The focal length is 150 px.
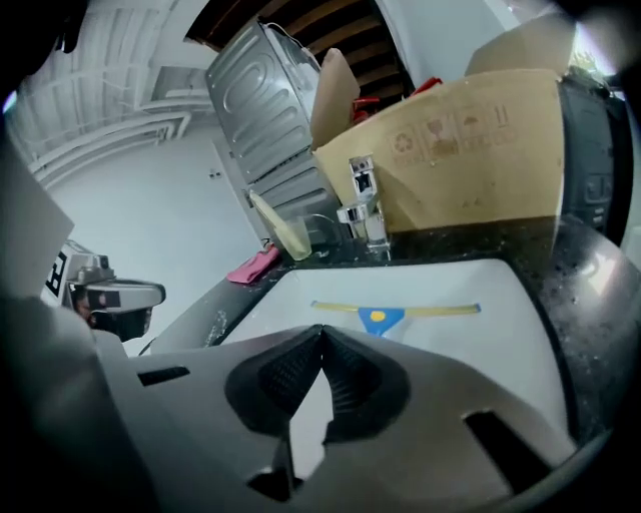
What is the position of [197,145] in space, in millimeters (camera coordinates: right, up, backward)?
(-1791, 1567, -1572)

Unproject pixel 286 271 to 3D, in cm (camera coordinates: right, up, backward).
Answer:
(-8.1, -4.6, -36.7)

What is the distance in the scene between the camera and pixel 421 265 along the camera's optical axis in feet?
0.71

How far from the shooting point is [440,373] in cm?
4.2

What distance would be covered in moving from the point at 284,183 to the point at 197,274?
5.840 ft

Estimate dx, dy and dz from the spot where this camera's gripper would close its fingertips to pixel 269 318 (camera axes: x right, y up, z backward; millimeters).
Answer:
(-100, -88, -193)

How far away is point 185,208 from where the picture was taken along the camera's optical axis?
1.51 metres

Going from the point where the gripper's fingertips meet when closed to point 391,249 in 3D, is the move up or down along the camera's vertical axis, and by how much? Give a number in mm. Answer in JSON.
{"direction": "up", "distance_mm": 58}

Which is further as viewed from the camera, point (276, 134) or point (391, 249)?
point (276, 134)

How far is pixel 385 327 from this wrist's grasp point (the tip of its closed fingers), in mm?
189

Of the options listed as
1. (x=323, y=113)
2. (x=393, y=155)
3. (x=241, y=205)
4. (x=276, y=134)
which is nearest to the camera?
(x=393, y=155)

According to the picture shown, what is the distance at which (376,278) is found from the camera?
259 mm

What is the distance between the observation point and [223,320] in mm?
259

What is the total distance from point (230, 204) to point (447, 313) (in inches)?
101.28

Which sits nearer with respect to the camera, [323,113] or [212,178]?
[323,113]

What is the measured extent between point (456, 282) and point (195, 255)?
2282mm

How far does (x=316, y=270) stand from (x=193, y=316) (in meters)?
0.36

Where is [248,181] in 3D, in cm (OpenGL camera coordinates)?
(-38.4, 38.3, -73.2)

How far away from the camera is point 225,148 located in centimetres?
195.1

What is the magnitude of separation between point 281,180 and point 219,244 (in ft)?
5.75

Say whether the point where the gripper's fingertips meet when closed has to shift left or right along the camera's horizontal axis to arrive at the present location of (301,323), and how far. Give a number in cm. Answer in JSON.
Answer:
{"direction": "left", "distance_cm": 3.5}

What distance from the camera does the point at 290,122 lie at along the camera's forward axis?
1.608 feet

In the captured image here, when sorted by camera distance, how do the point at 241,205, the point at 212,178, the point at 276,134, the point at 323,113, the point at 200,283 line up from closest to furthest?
the point at 323,113 → the point at 276,134 → the point at 200,283 → the point at 212,178 → the point at 241,205

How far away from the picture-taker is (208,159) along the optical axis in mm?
1739

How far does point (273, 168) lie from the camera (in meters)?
0.64

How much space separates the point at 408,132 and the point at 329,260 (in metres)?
0.29

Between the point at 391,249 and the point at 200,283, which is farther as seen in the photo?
the point at 200,283
